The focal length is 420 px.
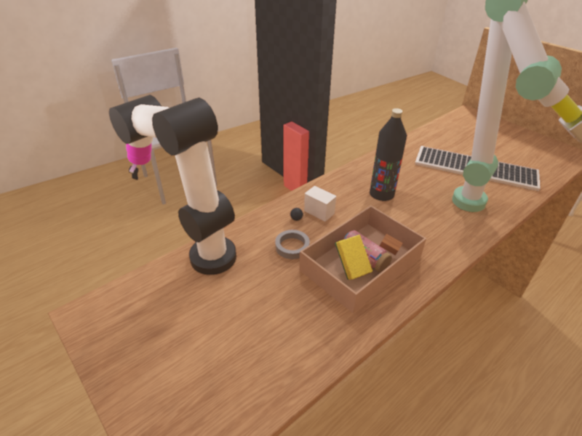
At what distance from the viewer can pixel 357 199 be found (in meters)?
1.425

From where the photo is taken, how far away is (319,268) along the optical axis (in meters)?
1.087

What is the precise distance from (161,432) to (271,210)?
73.5 centimetres

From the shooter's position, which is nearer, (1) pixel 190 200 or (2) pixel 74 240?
(1) pixel 190 200

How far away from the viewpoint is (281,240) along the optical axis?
49.48 inches

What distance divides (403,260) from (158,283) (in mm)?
667

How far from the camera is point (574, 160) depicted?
162.2 centimetres

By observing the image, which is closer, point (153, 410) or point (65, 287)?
point (153, 410)

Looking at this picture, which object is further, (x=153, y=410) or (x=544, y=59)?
(x=544, y=59)

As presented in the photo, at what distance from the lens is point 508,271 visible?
7.227 ft

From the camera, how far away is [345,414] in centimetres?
173.8

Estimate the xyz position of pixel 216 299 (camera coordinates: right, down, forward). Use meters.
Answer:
(-0.196, 0.213, 1.093)

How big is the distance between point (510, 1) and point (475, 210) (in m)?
0.621

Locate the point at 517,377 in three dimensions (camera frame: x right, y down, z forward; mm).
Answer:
(1020, 718, 1870)

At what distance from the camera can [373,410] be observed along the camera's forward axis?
1.753 m

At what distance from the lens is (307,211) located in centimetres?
136.5

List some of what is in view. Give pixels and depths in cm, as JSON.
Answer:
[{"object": "keyboard", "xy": [460, 160], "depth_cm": 159.0}, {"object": "sponge", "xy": [353, 257], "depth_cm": 112.7}, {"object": "block", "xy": [319, 203], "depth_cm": 130.8}]

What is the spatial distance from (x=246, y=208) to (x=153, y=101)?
1702 mm
